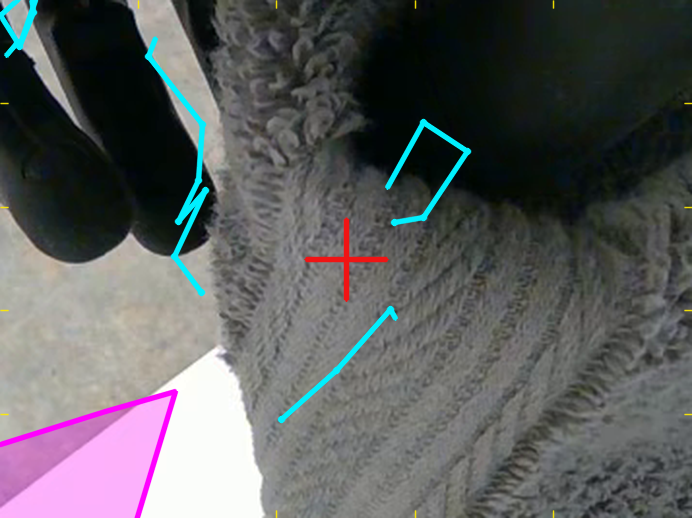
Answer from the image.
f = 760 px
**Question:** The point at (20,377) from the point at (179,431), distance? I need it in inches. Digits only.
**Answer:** 7.2

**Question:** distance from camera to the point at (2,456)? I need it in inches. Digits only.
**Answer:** 24.9

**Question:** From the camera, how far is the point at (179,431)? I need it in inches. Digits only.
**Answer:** 21.3

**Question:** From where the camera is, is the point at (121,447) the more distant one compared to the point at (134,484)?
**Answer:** Yes.

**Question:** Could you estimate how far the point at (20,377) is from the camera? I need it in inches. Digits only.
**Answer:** 24.8

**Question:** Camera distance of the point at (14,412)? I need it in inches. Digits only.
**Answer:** 24.9

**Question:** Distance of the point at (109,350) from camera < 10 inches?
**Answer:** No.

